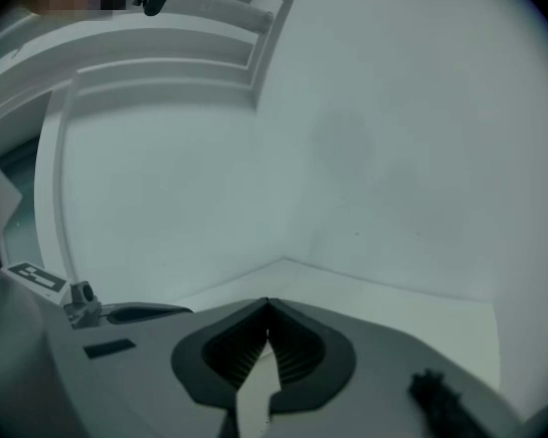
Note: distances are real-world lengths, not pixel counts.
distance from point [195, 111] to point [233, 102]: 8.0 inches.
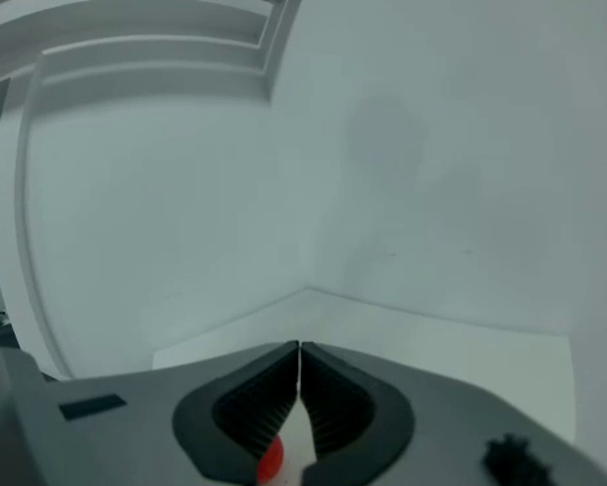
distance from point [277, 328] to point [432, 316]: 16.3 inches.
